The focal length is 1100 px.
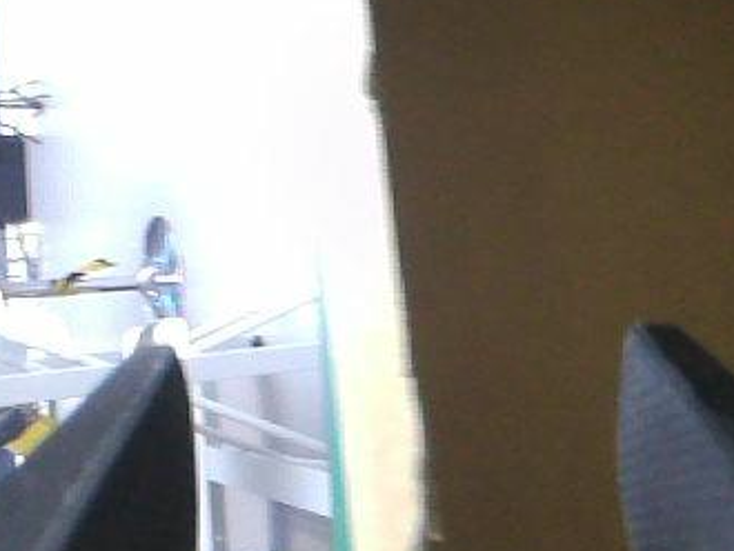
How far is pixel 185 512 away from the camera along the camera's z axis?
117mm

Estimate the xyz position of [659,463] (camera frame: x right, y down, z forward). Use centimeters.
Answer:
(2.7, 1.7, 10.6)

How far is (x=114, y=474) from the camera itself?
94 mm

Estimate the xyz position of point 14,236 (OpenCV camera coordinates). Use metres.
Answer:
(-1.529, -0.175, 4.849)

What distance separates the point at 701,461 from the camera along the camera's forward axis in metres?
0.094

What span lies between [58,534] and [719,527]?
51 mm

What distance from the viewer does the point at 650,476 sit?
108 millimetres

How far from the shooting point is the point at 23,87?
4.882 m

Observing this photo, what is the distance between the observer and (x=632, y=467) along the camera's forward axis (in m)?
0.115

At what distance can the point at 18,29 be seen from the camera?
493.0cm

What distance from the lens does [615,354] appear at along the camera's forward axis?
262 mm

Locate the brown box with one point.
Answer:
[579, 94]
